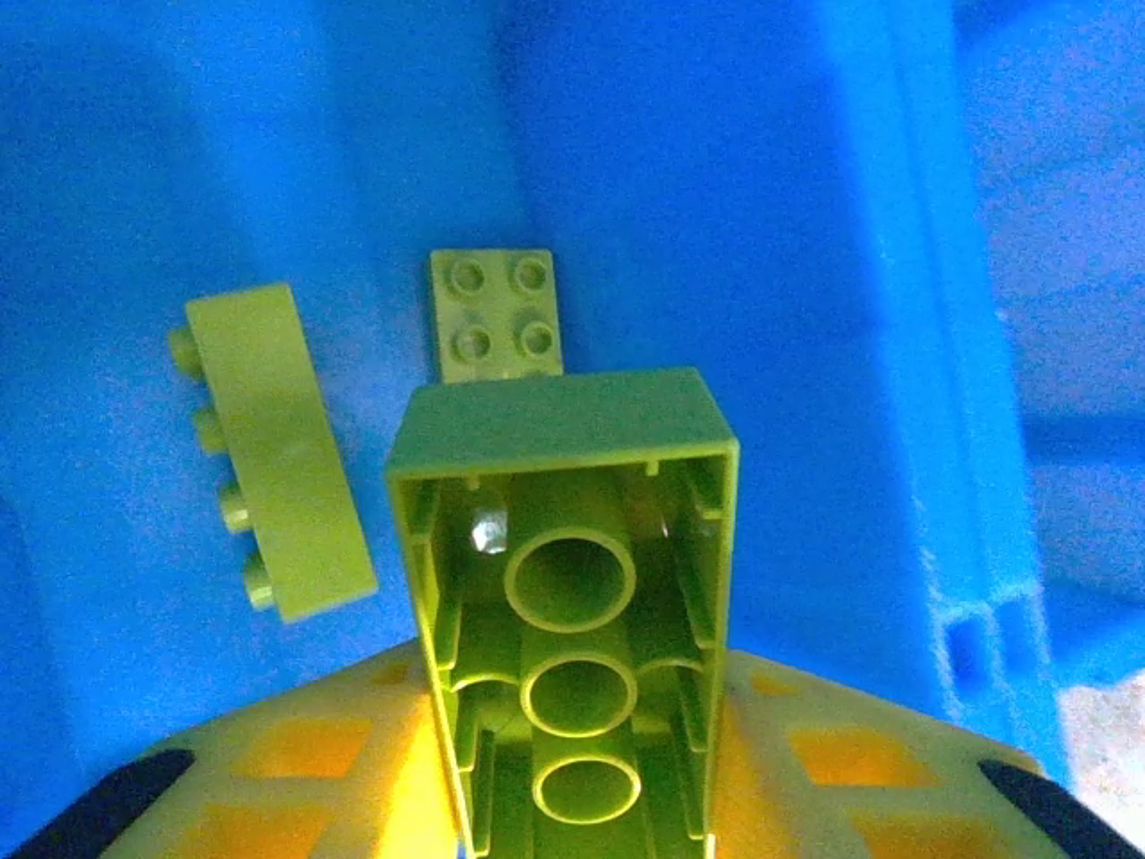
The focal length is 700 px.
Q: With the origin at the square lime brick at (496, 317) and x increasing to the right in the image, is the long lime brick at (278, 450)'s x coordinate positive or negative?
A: negative
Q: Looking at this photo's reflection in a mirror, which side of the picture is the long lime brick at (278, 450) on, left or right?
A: right
